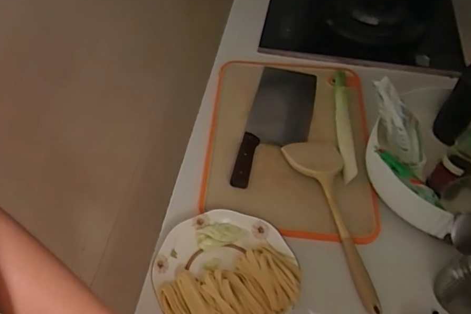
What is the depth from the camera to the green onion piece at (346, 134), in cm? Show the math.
Edge pixels: (336, 71), (351, 182)
True size across the line of sight: about 21.1 cm
Size in pixels = sqrt((351 - 336)^2 + (182 - 71)^2) = 112 px
Focal length: about 410 px
Distance = focal length * true size / size in pixels = 410 * 21.1 / 112 = 77.2 cm
